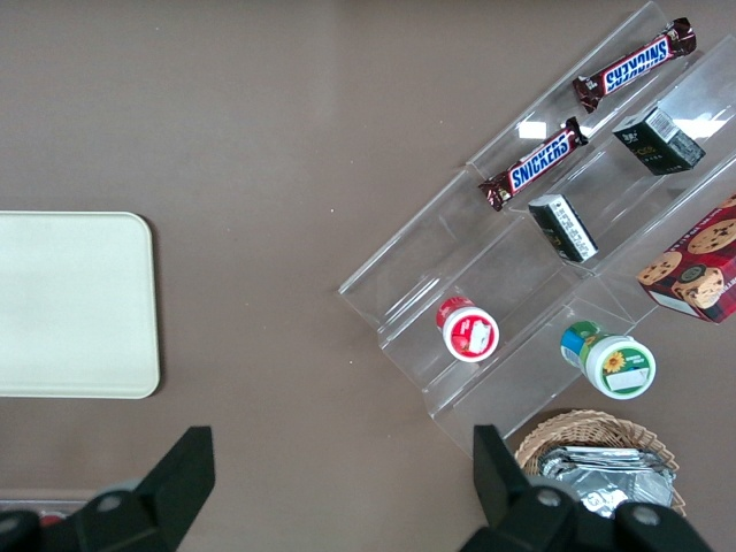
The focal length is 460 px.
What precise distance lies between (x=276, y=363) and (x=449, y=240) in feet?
0.948

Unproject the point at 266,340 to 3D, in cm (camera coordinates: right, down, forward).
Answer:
(-14.9, 9.4, 62.6)

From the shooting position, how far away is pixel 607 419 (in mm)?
603

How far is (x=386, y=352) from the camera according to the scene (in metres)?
0.613

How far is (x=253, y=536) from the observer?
0.671 metres

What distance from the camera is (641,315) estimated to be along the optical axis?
1.686 feet

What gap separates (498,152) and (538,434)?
37.1cm

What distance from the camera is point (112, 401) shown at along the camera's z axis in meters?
0.645

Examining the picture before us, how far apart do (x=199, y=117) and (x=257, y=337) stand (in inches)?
11.68

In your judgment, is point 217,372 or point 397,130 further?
point 217,372

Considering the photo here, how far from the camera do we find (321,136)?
58.5cm

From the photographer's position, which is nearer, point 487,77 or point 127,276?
point 487,77

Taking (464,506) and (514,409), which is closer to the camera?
(514,409)

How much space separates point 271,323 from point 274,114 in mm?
275

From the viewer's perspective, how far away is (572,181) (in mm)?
576

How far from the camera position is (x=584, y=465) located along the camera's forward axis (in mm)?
580

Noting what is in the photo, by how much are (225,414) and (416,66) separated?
0.532 metres

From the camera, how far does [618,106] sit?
1.755 ft

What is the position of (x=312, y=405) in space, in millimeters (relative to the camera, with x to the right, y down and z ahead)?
(-88, 186, 638)

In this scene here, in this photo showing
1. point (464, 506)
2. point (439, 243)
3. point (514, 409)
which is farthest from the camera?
point (464, 506)

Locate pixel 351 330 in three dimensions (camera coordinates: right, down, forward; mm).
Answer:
(-32, 79, 621)

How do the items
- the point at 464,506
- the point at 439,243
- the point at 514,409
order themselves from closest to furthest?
1. the point at 514,409
2. the point at 439,243
3. the point at 464,506

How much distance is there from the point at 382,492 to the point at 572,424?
10.97 inches
